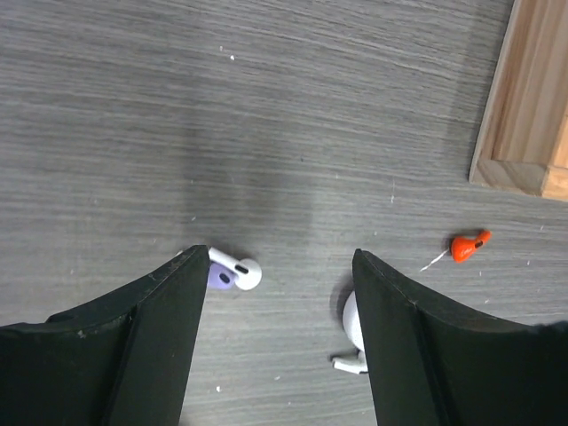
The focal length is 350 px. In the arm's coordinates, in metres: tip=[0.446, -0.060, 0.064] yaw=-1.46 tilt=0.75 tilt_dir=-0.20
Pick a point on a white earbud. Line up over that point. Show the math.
White earbud: pixel (247, 271)
Going straight down, the gripper lands at: (257, 231)
Error right in the picture ≈ -0.008 m
Error up in the picture ≈ -0.018 m
Picture right, in the arm's axes = (cos(yaw), sin(yaw)) = (cos(-1.46), sin(-1.46)) = (0.111, -0.994)
Picture up, in the arm's axes = (-sin(yaw), cos(yaw)) = (0.994, 0.111)
Move = error right × picture right + error up × picture up = -0.008 × (0.111, -0.994) + (-0.018) × (0.994, 0.111) = (-0.019, 0.006) m
Goal = tip + move = (0.446, -0.060) + (-0.019, 0.006) = (0.427, -0.054) m
Distance to move = √((-0.019)² + 0.006²) = 0.01992 m
Already lined up (within 0.02 m)? 0.01992 < 0.02, so yes
